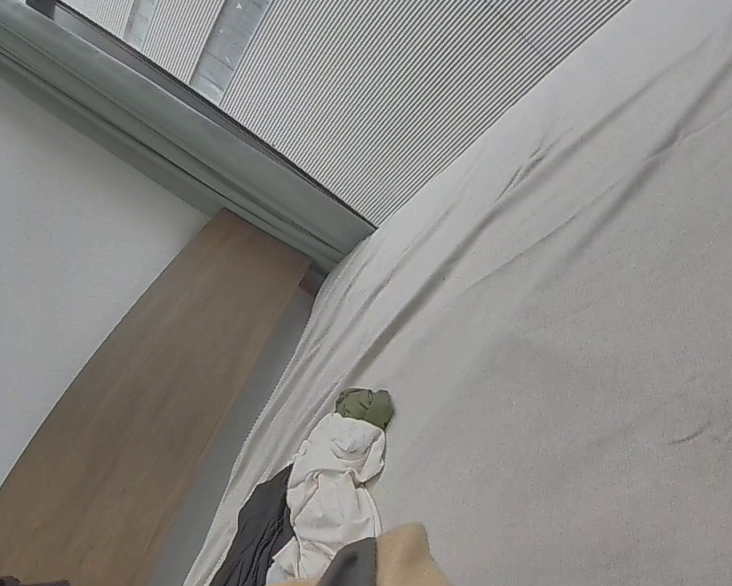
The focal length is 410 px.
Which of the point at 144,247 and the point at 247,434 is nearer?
the point at 247,434

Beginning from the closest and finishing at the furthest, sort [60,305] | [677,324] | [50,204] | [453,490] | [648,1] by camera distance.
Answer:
1. [677,324]
2. [453,490]
3. [648,1]
4. [60,305]
5. [50,204]

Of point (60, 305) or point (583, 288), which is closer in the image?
point (583, 288)

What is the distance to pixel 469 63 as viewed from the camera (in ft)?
3.576

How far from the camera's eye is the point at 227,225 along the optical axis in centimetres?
144.1

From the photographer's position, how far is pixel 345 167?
4.604 ft

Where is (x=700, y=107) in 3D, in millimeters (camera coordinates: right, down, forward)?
(356, -207, 351)

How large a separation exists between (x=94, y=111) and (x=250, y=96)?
569 millimetres

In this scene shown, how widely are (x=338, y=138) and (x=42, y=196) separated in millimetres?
1010

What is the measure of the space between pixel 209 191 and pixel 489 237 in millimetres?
1128

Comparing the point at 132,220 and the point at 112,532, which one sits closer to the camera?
the point at 112,532

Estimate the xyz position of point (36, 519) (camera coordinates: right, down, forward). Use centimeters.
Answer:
(-74.1, 48.6, 69.5)

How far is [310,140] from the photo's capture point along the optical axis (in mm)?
1381

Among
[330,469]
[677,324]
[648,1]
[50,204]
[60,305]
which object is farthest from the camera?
[50,204]

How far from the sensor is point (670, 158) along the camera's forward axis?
35.7 centimetres

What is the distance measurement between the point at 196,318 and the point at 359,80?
87.2 centimetres

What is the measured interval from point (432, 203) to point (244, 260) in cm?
70.1

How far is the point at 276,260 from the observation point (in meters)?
1.466

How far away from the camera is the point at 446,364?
0.500 metres

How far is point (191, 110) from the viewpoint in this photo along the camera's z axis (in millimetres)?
1242

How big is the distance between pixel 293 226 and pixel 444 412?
3.664 feet

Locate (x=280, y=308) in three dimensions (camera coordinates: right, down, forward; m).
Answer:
(-0.284, 0.049, 1.368)

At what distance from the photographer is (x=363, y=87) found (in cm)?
122.0
